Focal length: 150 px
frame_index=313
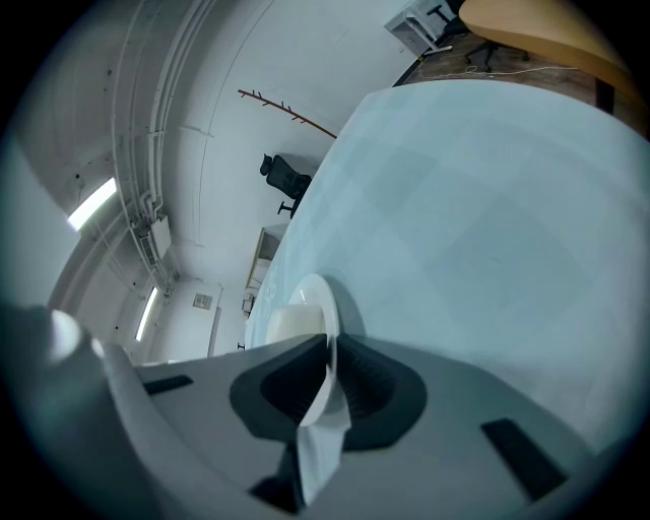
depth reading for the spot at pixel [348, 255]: 140 mm
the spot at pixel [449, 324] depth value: 58 mm
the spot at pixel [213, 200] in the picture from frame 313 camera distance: 2234 mm
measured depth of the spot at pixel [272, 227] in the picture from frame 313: 2859 mm
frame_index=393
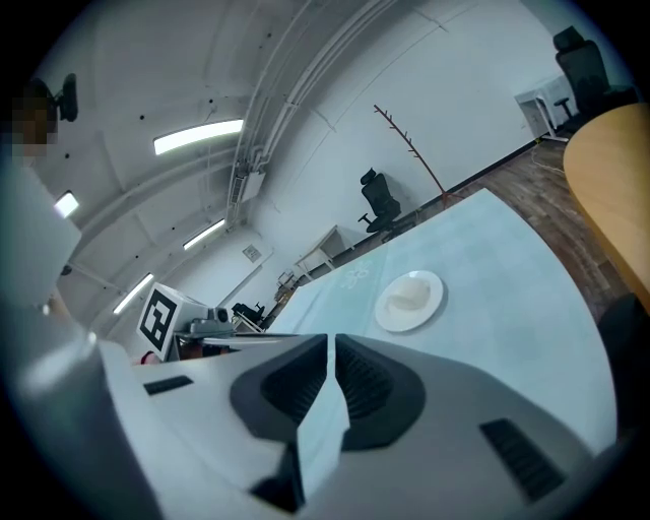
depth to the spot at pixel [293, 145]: 2557 mm
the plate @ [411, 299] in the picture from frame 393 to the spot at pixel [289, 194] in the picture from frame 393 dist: 3540 mm
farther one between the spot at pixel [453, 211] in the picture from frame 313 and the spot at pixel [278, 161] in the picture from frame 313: the spot at pixel [278, 161] in the picture from frame 313
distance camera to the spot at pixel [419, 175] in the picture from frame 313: 91 mm
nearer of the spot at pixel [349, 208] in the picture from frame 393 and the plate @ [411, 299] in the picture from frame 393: the plate @ [411, 299] in the picture from frame 393
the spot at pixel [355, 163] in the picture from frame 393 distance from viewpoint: 2325 mm
